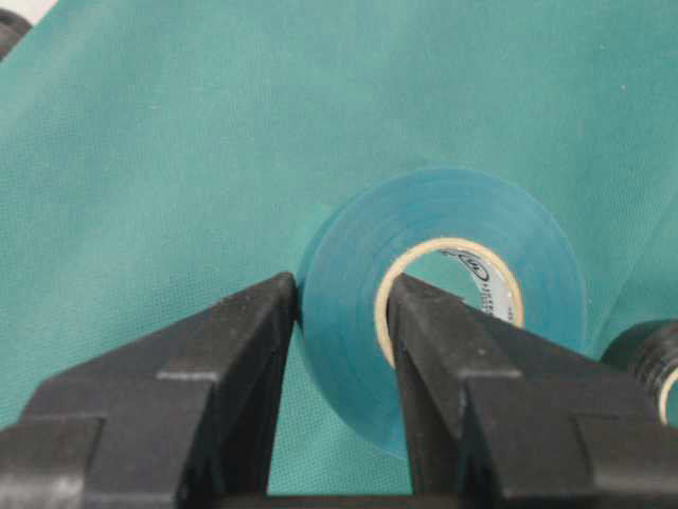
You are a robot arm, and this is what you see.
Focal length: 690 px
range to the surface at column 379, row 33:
26.2 centimetres
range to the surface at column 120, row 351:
9.6 centimetres
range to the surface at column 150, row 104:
23.6 centimetres
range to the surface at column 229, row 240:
23.9 centimetres
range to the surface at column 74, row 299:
22.4 centimetres
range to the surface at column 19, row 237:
22.2 centimetres
